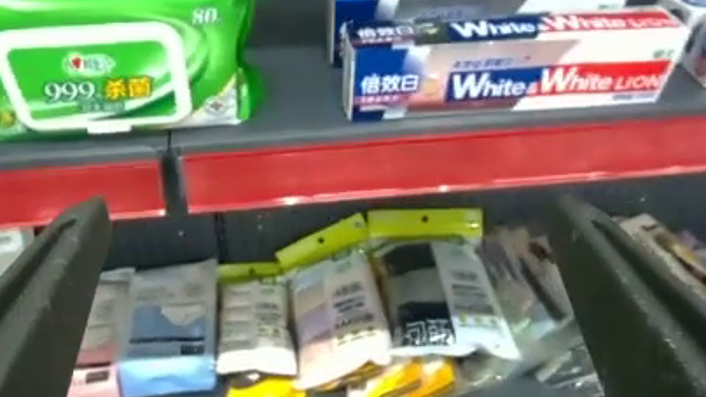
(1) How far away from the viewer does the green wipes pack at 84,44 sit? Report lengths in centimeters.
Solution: Relative to the camera, the green wipes pack at 84,44 sits at a depth of 33.8 cm.
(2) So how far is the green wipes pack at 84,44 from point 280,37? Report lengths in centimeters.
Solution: Point 280,37 lies at a distance from the green wipes pack at 84,44 of about 20.7 cm.
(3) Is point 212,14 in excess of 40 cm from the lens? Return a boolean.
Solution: false
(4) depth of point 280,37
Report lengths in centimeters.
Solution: Point 280,37 sits 51.4 cm from the camera.
